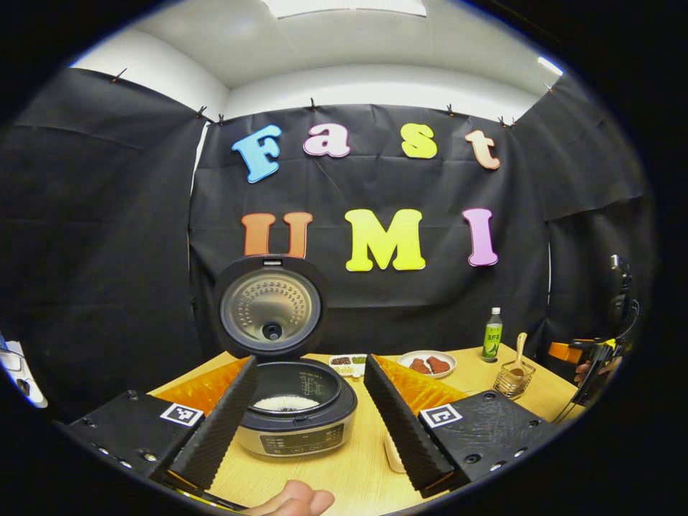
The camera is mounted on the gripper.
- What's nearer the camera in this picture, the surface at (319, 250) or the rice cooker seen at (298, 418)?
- the rice cooker seen at (298, 418)
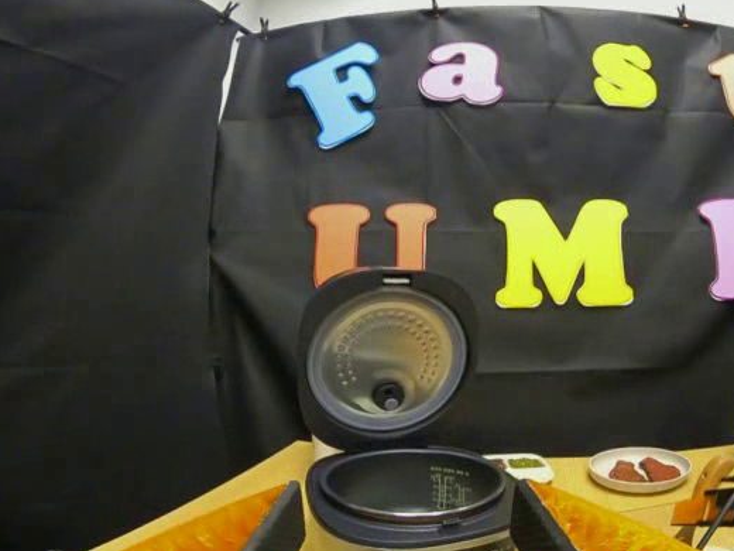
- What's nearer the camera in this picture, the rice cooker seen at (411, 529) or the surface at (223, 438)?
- the rice cooker seen at (411, 529)
